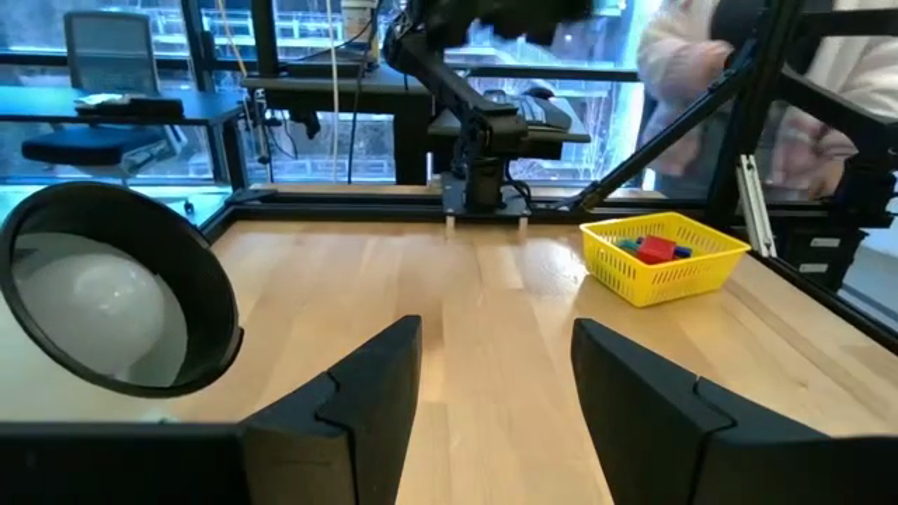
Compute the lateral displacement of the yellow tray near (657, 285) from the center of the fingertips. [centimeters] Should be 19.6 cm right.
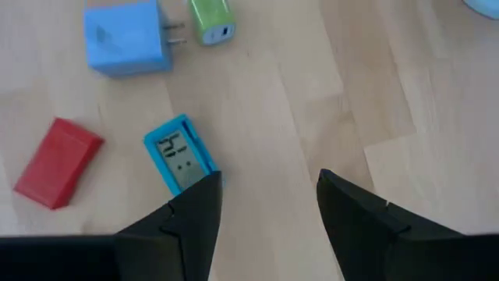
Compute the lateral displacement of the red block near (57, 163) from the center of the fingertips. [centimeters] Should be 15.3 cm left.
